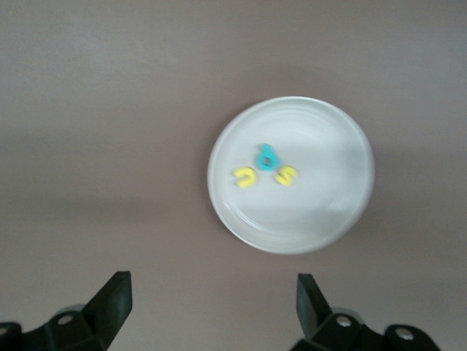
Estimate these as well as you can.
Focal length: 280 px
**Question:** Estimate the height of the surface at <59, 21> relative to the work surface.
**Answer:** 0.0 inches.

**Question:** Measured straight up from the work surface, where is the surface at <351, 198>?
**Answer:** 0.6 inches.

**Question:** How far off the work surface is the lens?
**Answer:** 14.0 inches.

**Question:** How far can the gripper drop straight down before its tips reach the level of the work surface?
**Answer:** 8.4 inches.

